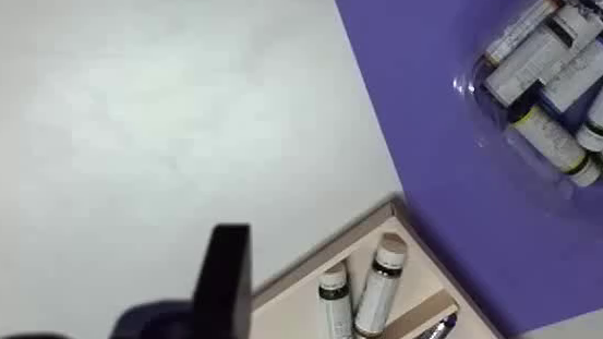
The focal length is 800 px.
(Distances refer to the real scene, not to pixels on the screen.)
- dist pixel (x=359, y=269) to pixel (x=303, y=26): 19.1 centimeters
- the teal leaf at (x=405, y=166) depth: not in this picture
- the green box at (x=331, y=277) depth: no green box in view
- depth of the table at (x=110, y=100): 58.5 centimeters
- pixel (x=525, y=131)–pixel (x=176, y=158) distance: 25.5 centimeters
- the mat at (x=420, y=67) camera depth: 57.1 centimeters
